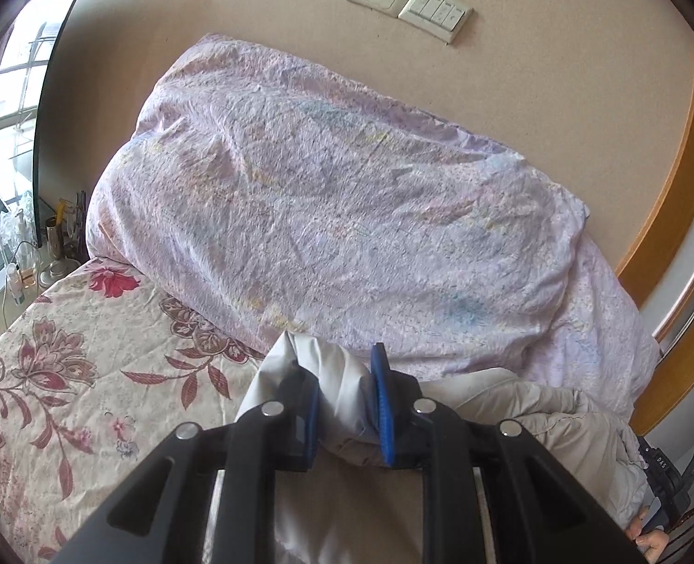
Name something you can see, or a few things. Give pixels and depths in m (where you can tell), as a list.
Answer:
- big lilac quilt (327,204): 0.284 m
- light grey padded garment (512,412)
- flowered bed sheet (73,375)

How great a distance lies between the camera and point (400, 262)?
284 mm

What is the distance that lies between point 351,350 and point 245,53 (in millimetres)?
390

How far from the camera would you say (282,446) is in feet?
0.218

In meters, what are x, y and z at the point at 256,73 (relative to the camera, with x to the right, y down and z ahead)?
(-0.115, -0.265, 0.276)

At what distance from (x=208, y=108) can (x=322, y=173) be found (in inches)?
6.31

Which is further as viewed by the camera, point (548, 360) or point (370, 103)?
point (548, 360)

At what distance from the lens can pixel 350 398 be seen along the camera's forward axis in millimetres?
92

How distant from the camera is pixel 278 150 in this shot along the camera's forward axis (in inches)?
10.27

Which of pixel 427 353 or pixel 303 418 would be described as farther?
pixel 427 353

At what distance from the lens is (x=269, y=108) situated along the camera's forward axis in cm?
25.1

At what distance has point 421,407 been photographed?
0.249ft

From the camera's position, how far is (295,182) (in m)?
0.273

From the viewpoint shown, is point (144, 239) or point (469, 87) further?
point (469, 87)

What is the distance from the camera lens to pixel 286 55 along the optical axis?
10.37 inches

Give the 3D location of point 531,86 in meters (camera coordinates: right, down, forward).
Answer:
(0.272, -0.290, 0.275)

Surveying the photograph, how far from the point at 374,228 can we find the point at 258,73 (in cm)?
25.2

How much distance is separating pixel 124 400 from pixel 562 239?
52.2 cm
